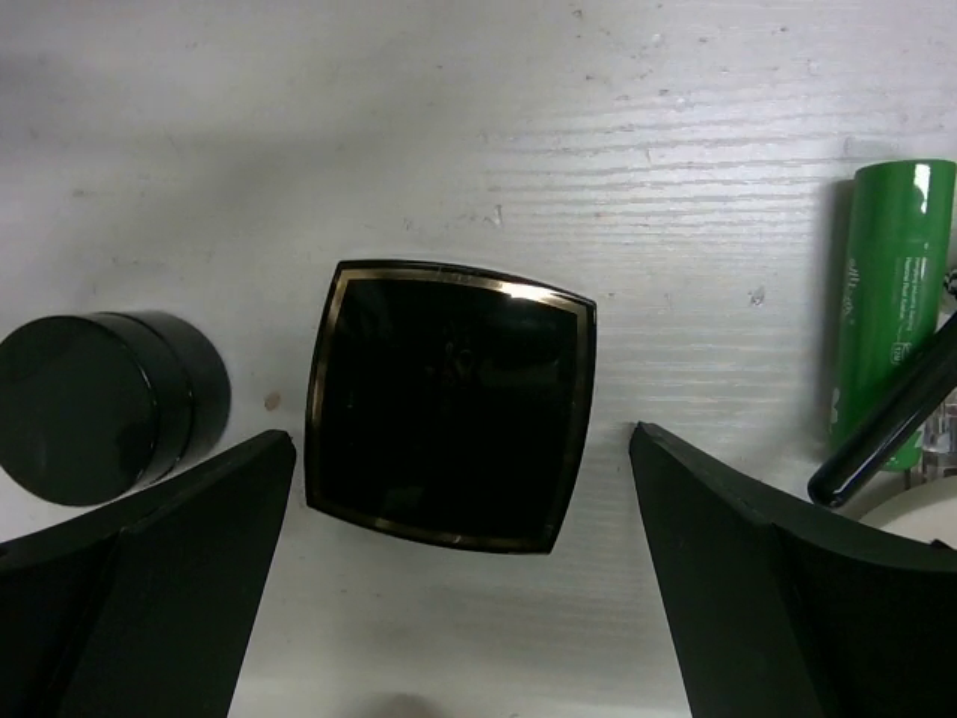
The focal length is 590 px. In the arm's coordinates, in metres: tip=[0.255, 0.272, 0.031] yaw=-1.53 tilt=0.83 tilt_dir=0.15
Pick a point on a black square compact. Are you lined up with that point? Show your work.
Black square compact: at (450, 406)
Spot straight below the gripper: (460, 439)
Gap right in the image ≈ -0.001 m
Gap up in the image ≈ 0.010 m
Image right, in the arm's axes = (cos(yaw), sin(yaw)) = (cos(-1.53), sin(-1.53)) = (0.041, -0.999)
Image up, in the arm's axes = (-sin(yaw), cos(yaw)) = (0.999, 0.041)
Move = gap right × image right + gap up × image up = -0.001 × (0.041, -0.999) + 0.010 × (0.999, 0.041) = (0.010, 0.001) m
Target = tip + move = (0.255, 0.272) + (0.010, 0.001) = (0.265, 0.273) m
Distance to move = √(0.010² + 0.001²) = 0.010 m
Lined up (within 0.02 m)? 0.010 < 0.02, so yes
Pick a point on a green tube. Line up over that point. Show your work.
Green tube: at (882, 299)
Spot straight below the gripper: (460, 439)
Gap right in the image ≈ 0.095 m
Gap up in the image ≈ 0.033 m
Image right, in the arm's axes = (cos(yaw), sin(yaw)) = (cos(-1.53), sin(-1.53)) = (0.041, -0.999)
Image up, in the arm's axes = (-sin(yaw), cos(yaw)) = (0.999, 0.041)
Move = gap right × image right + gap up × image up = 0.095 × (0.041, -0.999) + 0.033 × (0.999, 0.041) = (0.037, -0.094) m
Target = tip + move = (0.255, 0.272) + (0.037, -0.094) = (0.292, 0.178) m
Distance to move = √(0.037² + (-0.094)²) = 0.101 m
Lined up already (within 0.02 m)? 0.101 ≥ 0.02, so no
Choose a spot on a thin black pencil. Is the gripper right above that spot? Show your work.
Thin black pencil: at (890, 412)
Spot straight below the gripper: (460, 439)
Gap right in the image ≈ 0.093 m
Gap up in the image ≈ 0.009 m
Image right, in the arm's axes = (cos(yaw), sin(yaw)) = (cos(-1.53), sin(-1.53)) = (0.041, -0.999)
Image up, in the arm's axes = (-sin(yaw), cos(yaw)) = (0.999, 0.041)
Move = gap right × image right + gap up × image up = 0.093 × (0.041, -0.999) + 0.009 × (0.999, 0.041) = (0.013, -0.093) m
Target = tip + move = (0.255, 0.272) + (0.013, -0.093) = (0.268, 0.179) m
Distance to move = √(0.013² + (-0.093)²) = 0.094 m
Lined up (within 0.02 m)? 0.094 ≥ 0.02, so no
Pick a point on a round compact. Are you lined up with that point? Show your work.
Round compact: at (97, 406)
Spot straight below the gripper: (460, 439)
Gap right in the image ≈ -0.079 m
Gap up in the image ≈ 0.011 m
Image right, in the arm's axes = (cos(yaw), sin(yaw)) = (cos(-1.53), sin(-1.53)) = (0.041, -0.999)
Image up, in the arm's axes = (-sin(yaw), cos(yaw)) = (0.999, 0.041)
Move = gap right × image right + gap up × image up = -0.079 × (0.041, -0.999) + 0.011 × (0.999, 0.041) = (0.008, 0.079) m
Target = tip + move = (0.255, 0.272) + (0.008, 0.079) = (0.263, 0.351) m
Distance to move = √(0.008² + 0.079²) = 0.079 m
Lined up (within 0.02 m)? 0.079 ≥ 0.02, so no
